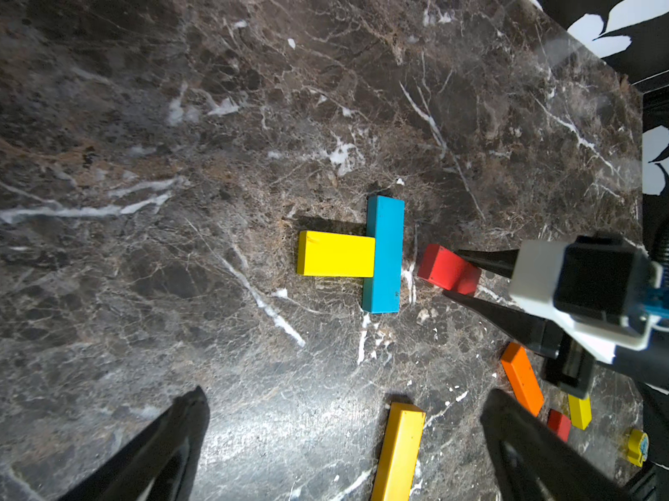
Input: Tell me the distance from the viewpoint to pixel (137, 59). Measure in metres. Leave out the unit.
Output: 0.163
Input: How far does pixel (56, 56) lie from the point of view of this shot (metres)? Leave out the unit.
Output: 0.147
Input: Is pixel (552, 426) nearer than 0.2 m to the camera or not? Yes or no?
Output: No.
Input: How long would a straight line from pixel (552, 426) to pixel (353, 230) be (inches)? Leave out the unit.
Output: 15.4
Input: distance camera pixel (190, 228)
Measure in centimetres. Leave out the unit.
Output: 17.7
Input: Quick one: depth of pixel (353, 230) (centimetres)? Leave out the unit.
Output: 23.4
